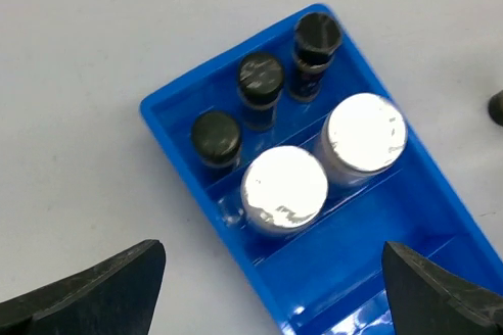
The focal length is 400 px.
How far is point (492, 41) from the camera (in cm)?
48.2
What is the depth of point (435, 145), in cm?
45.7
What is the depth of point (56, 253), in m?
0.397
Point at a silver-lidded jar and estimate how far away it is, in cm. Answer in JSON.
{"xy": [285, 182], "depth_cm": 27.3}
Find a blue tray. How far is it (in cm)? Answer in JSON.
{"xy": [317, 279], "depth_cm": 41.8}
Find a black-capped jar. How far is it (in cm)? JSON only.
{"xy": [260, 77], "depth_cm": 32.9}
